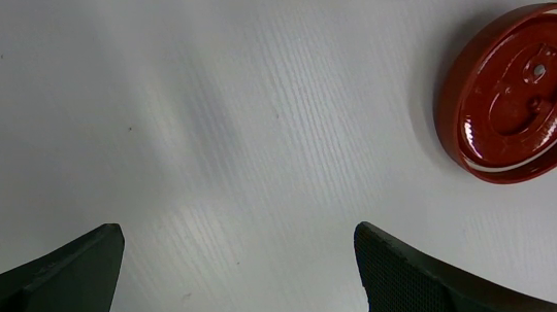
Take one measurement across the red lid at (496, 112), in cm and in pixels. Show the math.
Actual span ≈ 10.9 cm
Endpoints: (496, 21), (496, 182)
Apparent span = 182 - 21 = 161 px
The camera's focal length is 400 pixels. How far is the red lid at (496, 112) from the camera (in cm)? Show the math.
Distance = focal length * actual span / apparent span = 400 * 10.9 / 161 = 27.1 cm
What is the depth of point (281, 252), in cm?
26.1
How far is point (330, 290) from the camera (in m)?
0.28
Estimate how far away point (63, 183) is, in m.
0.22
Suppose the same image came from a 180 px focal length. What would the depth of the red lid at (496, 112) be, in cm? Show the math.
Distance = focal length * actual span / apparent span = 180 * 10.9 / 161 = 12.2 cm
